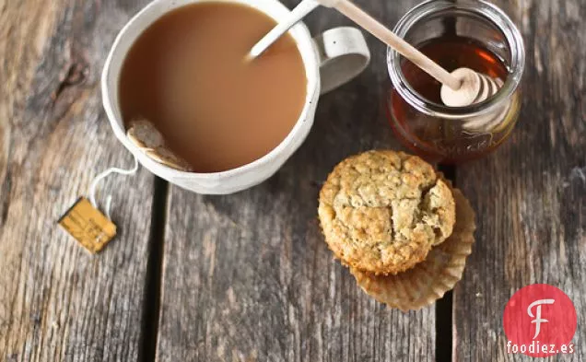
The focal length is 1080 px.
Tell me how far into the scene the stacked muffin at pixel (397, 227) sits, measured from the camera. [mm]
Approximately 550mm
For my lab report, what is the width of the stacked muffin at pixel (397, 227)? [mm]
Approximately 66mm
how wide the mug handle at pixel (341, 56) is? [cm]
Approximately 3.1cm
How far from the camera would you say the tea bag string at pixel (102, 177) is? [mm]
Approximately 603mm
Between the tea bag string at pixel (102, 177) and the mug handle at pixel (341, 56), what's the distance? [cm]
Approximately 15.0cm
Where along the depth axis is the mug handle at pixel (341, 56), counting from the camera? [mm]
Approximately 570mm
